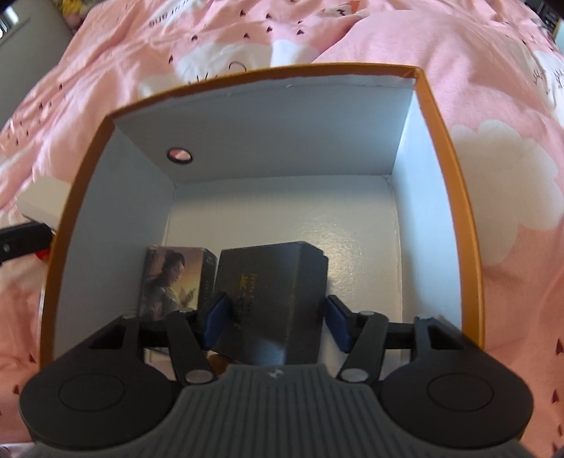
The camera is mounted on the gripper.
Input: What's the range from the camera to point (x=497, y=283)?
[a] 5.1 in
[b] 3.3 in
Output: a
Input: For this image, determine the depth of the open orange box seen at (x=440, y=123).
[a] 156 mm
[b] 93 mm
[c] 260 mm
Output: b
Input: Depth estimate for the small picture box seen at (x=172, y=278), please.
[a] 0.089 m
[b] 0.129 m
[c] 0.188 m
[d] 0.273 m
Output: c
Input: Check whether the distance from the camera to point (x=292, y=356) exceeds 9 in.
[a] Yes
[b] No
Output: b
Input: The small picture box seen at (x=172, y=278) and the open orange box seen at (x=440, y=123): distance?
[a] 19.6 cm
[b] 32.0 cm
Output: a
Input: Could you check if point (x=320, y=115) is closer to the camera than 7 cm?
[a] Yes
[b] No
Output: b
